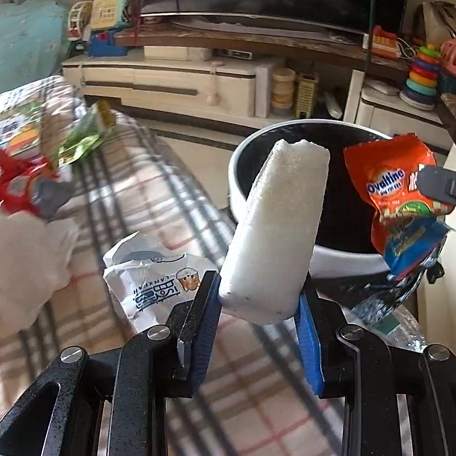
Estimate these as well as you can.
the white foam block at (266, 265)_width	29 mm
range to the white foam block at (266, 265)	102 mm
est. distance the white foam block at (266, 265) to the plaid bedcover at (255, 441)	109 mm
